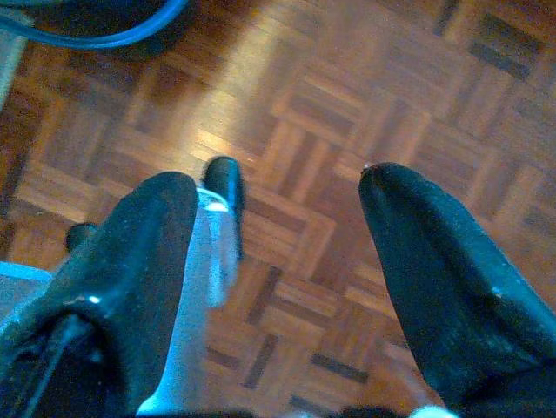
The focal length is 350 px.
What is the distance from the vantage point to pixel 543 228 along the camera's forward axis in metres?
0.699

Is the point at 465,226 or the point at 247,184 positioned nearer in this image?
the point at 465,226

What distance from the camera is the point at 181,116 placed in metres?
0.640

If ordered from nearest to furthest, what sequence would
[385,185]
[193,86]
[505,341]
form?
[505,341] < [385,185] < [193,86]

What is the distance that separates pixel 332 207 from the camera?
674mm

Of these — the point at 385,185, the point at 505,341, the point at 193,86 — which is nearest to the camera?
the point at 505,341

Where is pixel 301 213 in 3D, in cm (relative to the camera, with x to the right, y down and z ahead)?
(4.5, 1.0, 67.9)

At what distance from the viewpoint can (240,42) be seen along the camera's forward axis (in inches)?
24.45

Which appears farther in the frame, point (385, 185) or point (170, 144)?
point (170, 144)

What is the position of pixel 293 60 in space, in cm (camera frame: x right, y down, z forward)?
(2.8, -26.8, 63.0)

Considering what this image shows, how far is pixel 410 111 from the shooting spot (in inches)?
25.69

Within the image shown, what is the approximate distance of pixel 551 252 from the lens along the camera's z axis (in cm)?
70.6

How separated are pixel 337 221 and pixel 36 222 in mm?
575

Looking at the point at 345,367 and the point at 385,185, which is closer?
the point at 385,185

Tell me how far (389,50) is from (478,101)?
19.5 cm

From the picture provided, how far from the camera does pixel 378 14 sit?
0.623 meters

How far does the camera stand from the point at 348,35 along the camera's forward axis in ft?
2.057

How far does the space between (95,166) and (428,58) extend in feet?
2.114

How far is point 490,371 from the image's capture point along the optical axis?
5.8 centimetres

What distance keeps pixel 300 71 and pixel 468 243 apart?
0.626 metres

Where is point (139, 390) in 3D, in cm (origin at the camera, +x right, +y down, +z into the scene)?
(-2.5, 3.3, 6.4)

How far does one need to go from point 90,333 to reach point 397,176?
2.81 inches

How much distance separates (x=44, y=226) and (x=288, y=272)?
0.476m
